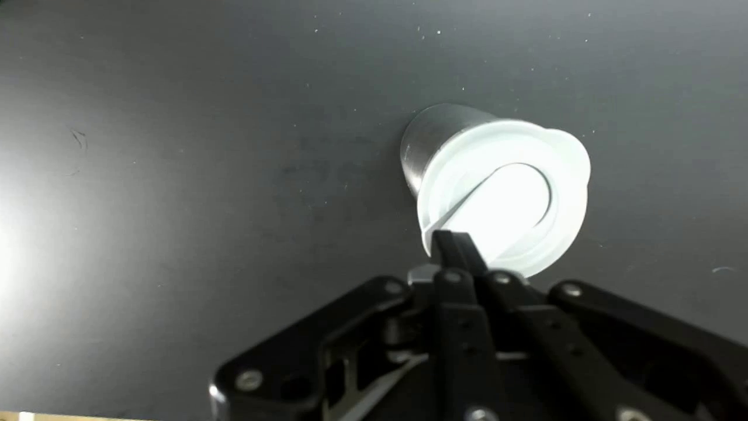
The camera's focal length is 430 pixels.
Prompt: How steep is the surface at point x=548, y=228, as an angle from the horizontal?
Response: 6 deg

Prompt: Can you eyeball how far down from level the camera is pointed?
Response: 74 deg

